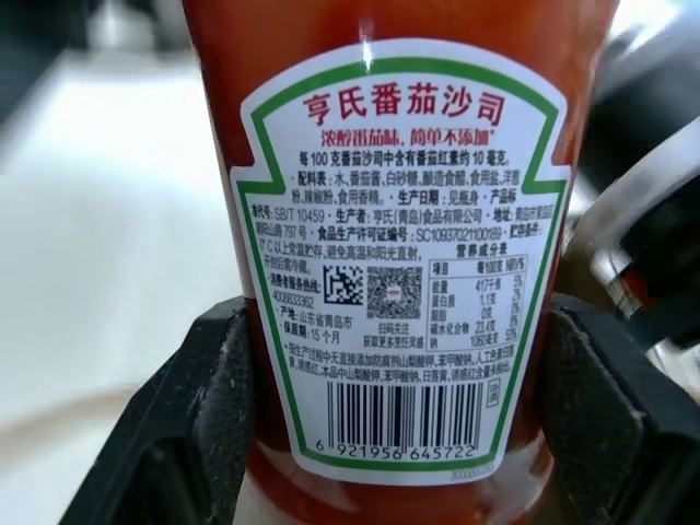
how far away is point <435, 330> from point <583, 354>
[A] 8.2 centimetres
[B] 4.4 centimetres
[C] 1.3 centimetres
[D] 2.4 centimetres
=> D
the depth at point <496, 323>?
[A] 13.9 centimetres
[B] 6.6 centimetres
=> B
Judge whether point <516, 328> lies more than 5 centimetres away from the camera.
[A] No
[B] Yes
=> B
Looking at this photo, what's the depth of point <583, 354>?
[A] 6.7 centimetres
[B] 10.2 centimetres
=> A
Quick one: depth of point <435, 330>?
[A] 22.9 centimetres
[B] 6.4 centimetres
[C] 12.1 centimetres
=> B
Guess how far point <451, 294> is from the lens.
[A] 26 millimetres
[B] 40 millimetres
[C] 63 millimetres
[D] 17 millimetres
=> C
